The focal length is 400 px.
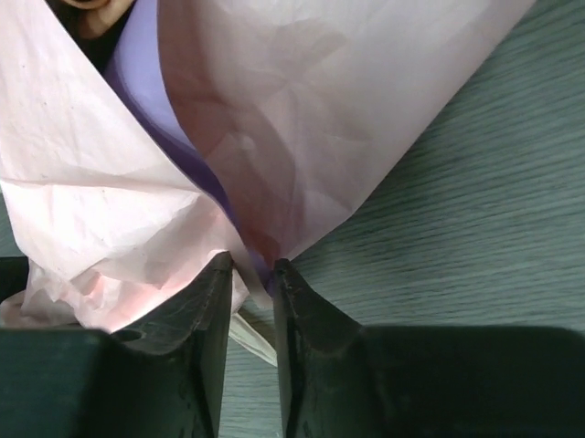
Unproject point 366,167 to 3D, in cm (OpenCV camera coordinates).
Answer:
(2.2, -1.6, 12.1)

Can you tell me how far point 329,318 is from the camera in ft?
0.29

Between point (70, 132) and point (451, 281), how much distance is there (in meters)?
0.13

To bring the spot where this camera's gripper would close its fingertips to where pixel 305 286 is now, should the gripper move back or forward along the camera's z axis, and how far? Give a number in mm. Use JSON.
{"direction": "back", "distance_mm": 37}

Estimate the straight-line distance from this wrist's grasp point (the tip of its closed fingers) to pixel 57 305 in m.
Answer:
0.12

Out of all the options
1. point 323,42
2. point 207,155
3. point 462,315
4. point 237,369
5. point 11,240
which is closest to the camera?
point 323,42

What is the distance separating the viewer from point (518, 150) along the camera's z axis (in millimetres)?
129

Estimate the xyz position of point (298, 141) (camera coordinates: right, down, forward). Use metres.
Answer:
(0.001, -0.023, 0.119)

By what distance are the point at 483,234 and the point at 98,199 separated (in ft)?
0.41

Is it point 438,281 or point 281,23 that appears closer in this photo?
point 281,23

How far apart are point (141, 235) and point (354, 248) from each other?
3.27 inches

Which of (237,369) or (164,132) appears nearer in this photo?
(164,132)

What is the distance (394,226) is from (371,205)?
12 mm

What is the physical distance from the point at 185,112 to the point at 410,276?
0.10 metres

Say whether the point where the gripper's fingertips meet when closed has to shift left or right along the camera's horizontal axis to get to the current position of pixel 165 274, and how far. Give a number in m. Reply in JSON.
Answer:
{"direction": "left", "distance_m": 0.031}

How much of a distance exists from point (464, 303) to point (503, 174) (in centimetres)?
4.7

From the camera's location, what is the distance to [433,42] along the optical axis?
9.6cm

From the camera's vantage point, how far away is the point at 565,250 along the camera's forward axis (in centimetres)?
12.9

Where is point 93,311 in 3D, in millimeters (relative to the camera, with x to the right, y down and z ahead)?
(-92, 43, 175)

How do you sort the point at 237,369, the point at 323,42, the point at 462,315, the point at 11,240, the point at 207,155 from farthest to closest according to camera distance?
the point at 11,240, the point at 237,369, the point at 462,315, the point at 207,155, the point at 323,42

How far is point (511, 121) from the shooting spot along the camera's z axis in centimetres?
12.9

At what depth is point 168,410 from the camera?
60 millimetres

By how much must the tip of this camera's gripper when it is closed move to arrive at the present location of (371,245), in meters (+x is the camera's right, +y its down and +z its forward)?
(0.046, -0.007, 0.008)

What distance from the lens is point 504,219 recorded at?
135 millimetres

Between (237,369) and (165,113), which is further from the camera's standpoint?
(237,369)

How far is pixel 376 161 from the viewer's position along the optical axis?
0.12 metres

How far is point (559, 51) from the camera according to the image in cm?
12.0
